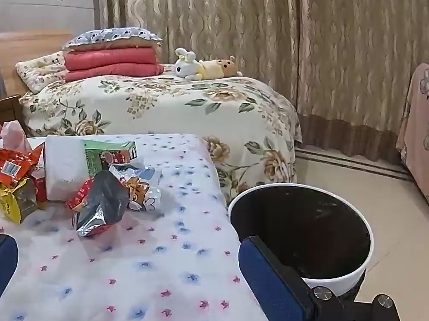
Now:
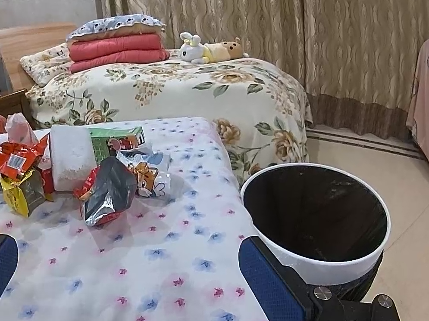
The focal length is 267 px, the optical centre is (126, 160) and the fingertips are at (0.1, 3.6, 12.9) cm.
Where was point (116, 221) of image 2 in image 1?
[106, 232]
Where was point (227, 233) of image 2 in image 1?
[213, 249]
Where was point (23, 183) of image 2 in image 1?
[17, 191]
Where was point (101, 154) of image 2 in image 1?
[93, 166]
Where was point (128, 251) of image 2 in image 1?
[117, 262]
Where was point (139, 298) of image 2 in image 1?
[127, 307]
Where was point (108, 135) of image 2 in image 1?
[102, 148]
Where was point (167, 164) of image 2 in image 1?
[158, 180]
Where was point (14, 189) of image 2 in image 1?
[8, 196]
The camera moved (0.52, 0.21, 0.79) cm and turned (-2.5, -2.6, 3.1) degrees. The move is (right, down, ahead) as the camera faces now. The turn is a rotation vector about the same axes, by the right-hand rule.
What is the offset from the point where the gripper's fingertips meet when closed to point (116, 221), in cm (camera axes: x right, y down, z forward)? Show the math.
In image 1: (106, 232)
Lens distortion: small
With the camera's turn undone = (106, 232) rotated by (2.5, 2.6, -3.1) degrees = (122, 220)
Shift in x = 122 - 116 = 6 px, too small to triangulate
Depth ≈ 25.2 cm
Right of the camera ≈ -1.0 cm
Down from the camera ≈ 5.9 cm
From the fingertips = (right, down, depth) - fingertips = (-1.0, 5.9, 25.2) - (0.1, 3.6, 12.9) = (-1.1, 2.3, 12.3) cm
Between the fingers? no
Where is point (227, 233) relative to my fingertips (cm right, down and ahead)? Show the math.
In image 1: (213, 249)
Lens distortion: too large to triangulate
Depth ≈ 21.2 cm
Right of the camera ≈ 8.7 cm
Down from the camera ≈ 6.3 cm
From the fingertips = (right, down, depth) - fingertips = (8.7, 6.3, 21.2) - (0.1, 3.6, 12.9) = (8.6, 2.7, 8.3) cm
Between the fingers? no
